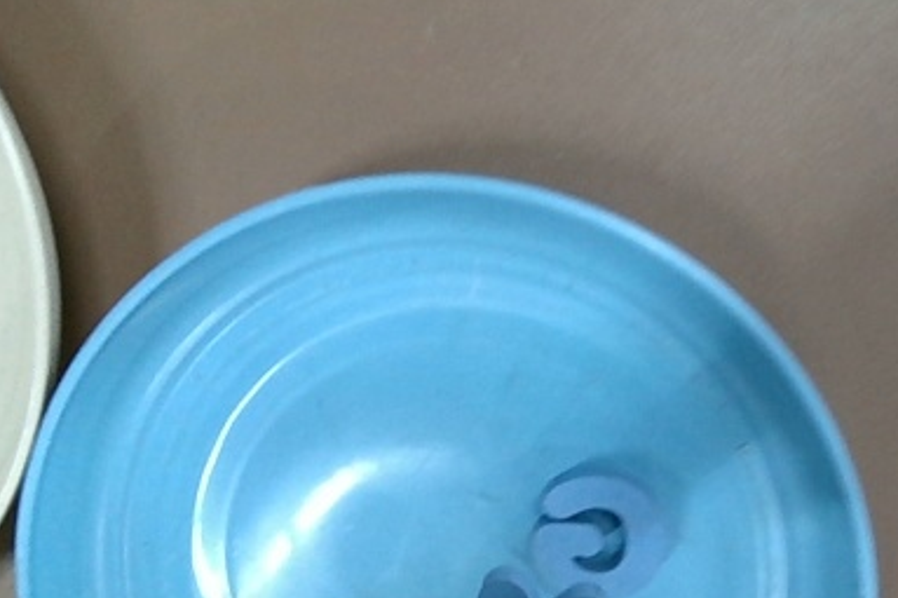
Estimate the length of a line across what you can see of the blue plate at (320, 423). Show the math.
Actual size ≈ 18.8 cm
Opposite edges: (23, 498), (855, 473)
Apparent size = √((855 - 23)² + (498 - 473)²) = 832 px
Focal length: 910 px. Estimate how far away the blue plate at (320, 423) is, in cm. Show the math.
Depth = focal length × actual size / apparent size = 910 × 18.8 / 832 = 20.6 cm
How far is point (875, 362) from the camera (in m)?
0.219
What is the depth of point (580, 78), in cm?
21.2
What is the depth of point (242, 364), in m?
0.221
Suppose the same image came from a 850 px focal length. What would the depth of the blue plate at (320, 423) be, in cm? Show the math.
Depth = focal length × actual size / apparent size = 850 × 18.8 / 832 = 19.2 cm
